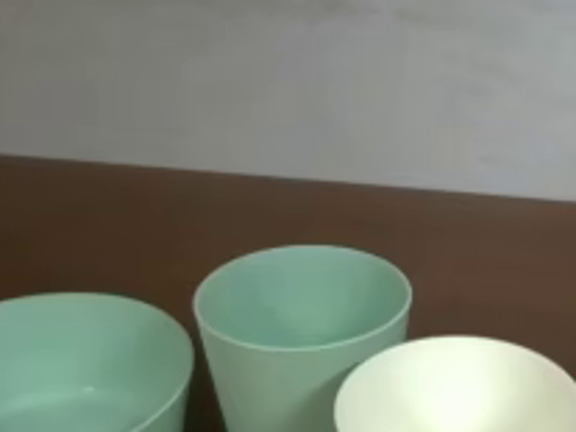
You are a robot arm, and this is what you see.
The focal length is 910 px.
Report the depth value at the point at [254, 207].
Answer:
61.3 centimetres
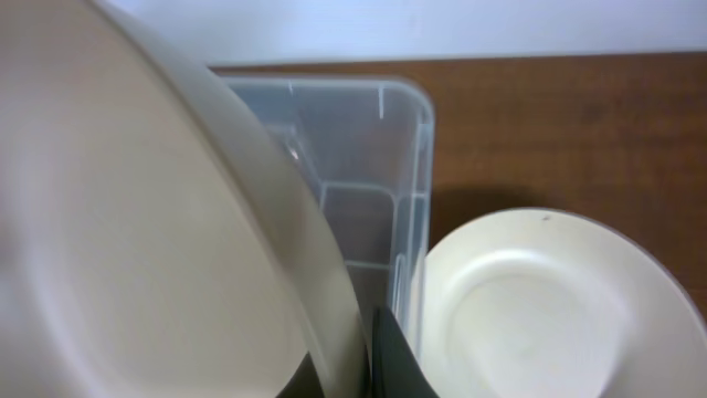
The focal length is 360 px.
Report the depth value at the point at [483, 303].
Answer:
29.4 centimetres
